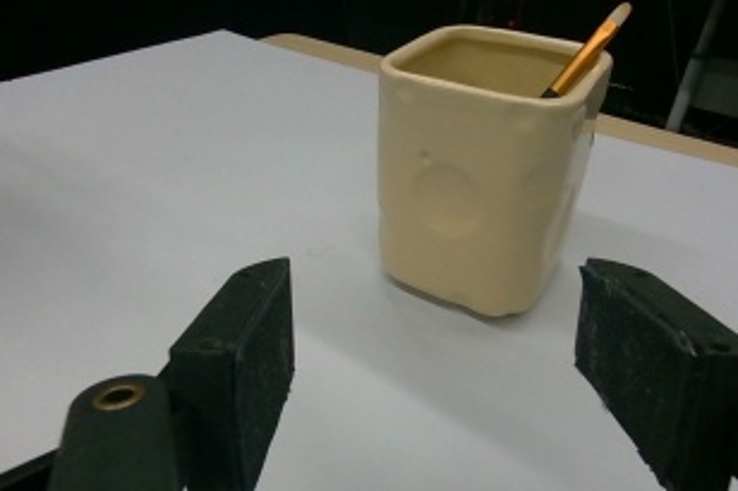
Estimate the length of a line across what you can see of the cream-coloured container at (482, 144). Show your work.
Real span ≈ 12.8 cm
Edges: (438, 297), (504, 32)
Apparent span = sqrt((504 - 438)^2 + (297 - 32)^2) = 273 px
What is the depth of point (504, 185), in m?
0.197
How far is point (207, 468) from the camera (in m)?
0.072
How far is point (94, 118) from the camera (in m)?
0.424
